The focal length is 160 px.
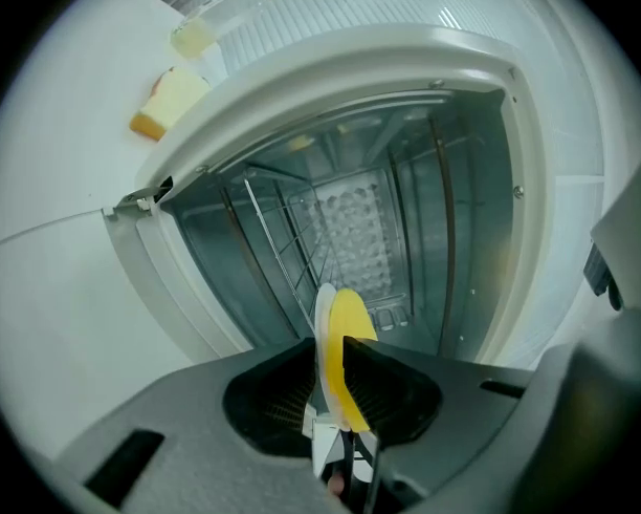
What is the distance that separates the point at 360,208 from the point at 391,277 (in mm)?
163

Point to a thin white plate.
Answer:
[325, 305]

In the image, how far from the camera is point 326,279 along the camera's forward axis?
0.354 meters

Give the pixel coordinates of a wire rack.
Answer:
(284, 243)

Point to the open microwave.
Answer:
(467, 222)

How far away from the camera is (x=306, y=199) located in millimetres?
285

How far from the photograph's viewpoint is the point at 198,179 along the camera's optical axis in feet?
0.252

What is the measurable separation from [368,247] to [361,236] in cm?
2.6

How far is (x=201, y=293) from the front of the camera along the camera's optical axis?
109mm

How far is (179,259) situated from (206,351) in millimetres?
88

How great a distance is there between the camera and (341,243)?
1.056ft

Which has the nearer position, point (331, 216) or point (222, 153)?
point (222, 153)

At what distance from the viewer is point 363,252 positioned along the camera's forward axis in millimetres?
321

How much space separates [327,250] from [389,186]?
0.564ft

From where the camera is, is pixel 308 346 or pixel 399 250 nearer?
pixel 308 346

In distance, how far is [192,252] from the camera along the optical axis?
0.103m

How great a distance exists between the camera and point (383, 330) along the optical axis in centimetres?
30.2

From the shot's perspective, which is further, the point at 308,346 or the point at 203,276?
the point at 203,276

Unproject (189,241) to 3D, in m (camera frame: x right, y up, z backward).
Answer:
(-0.100, 0.012, -0.101)

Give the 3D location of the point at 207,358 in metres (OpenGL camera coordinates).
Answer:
(-0.105, -0.093, -0.114)

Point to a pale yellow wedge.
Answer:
(171, 102)
